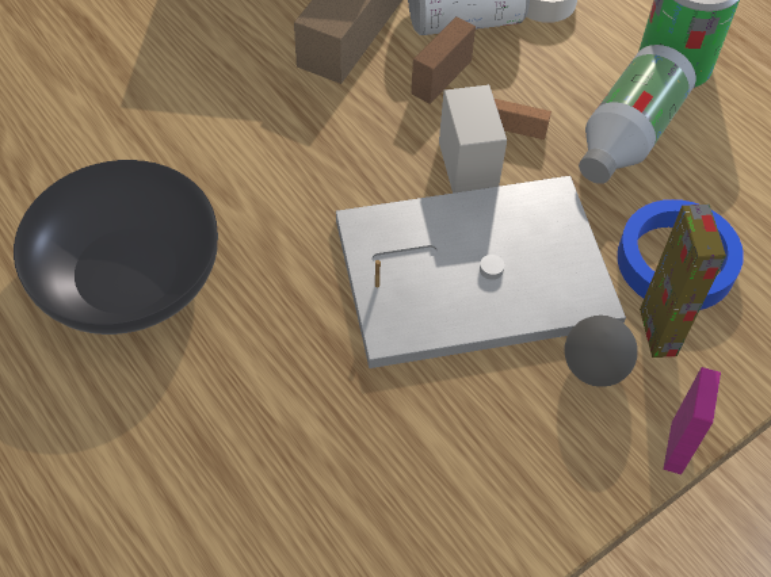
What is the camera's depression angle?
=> approximately 57 deg
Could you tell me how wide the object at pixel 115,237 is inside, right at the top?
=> approximately 167 millimeters
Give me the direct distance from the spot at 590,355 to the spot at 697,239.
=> approximately 124 millimeters
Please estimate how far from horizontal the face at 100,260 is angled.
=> approximately 0 deg
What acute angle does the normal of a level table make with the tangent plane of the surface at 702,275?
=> approximately 0 deg
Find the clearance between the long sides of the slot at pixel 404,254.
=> approximately 12 millimeters
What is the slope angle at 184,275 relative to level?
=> approximately 27 deg
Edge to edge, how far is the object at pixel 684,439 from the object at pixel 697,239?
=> approximately 58 millimeters
